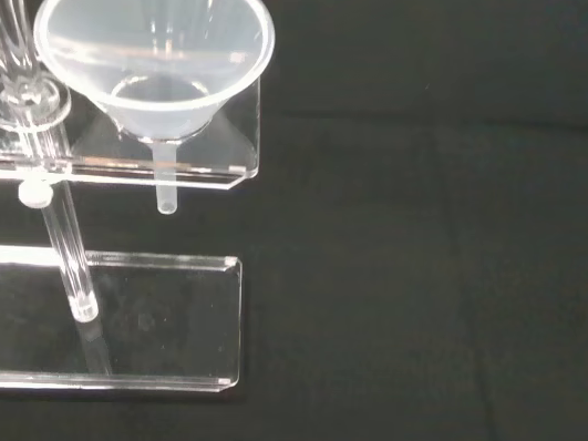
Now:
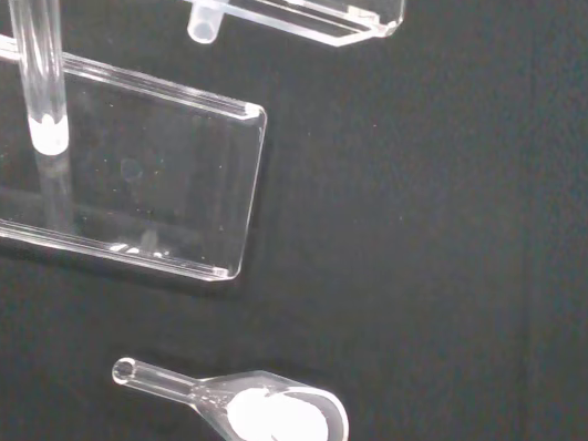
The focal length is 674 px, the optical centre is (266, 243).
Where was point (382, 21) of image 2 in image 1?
[248, 169]
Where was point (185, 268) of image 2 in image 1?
[197, 385]
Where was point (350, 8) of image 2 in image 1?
[230, 167]
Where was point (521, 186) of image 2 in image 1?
[452, 275]
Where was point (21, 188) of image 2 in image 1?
[68, 350]
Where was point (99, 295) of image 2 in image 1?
[135, 416]
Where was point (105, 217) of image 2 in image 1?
[132, 359]
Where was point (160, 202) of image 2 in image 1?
[171, 340]
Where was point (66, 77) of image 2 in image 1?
[92, 266]
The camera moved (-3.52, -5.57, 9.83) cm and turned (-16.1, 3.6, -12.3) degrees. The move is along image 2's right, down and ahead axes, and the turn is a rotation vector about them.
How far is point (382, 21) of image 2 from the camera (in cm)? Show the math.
In image 1: (248, 169)
Lens distortion: small
Without the rotation = (248, 169) rotated by (16.1, -3.6, 12.3) degrees = (242, -41)
Parallax in x = 242 - 382 = -140 px
Pixels from centre = 242 - 266 = -24 px
Depth = (focal length * move right - pixels from centre * move ahead) / parallax = (674 * (-3.52) - (-24) * 9.83) / (-140) = (-2372.48 - (-235.92)) / (-140) = -2136.56 / (-140) = 15.3 cm
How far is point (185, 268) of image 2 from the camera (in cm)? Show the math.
In image 1: (197, 385)
Lens distortion: small
Without the rotation = (197, 385) rotated by (16.1, -3.6, 12.3) degrees = (147, 173)
Parallax in y = 173 - 268 = -95 px
Pixels from centre = 173 - 243 = -70 px
Depth = (focal length * move down - pixels from centre * move ahead) / parallax = (674 * (-5.57) - (-70) * 9.83) / (-95) = (-3754.18 - (-688.1)) / (-95) = -3066.08 / (-95) = 32.3 cm
